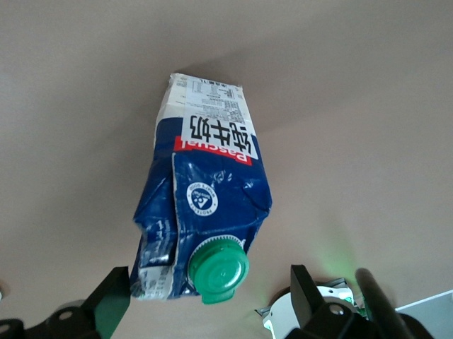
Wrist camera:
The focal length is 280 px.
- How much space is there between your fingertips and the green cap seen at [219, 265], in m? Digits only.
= 0.032
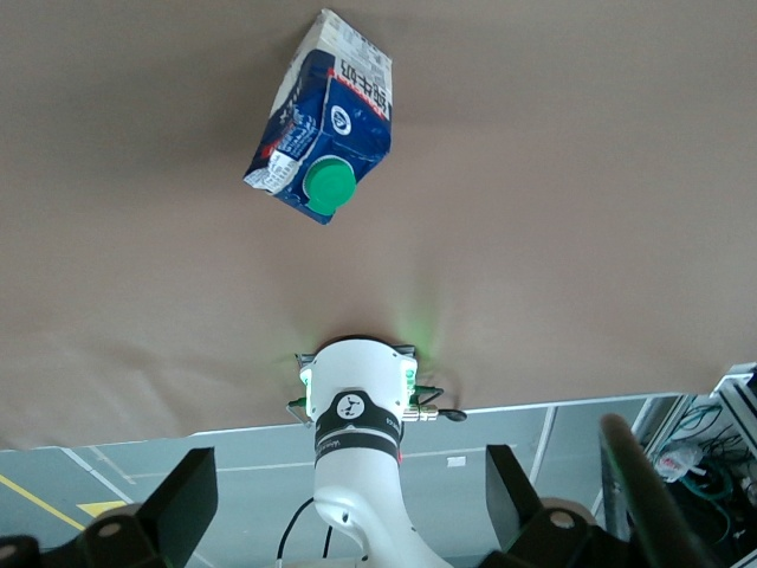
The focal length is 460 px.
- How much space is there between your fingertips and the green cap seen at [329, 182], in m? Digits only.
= 0.175
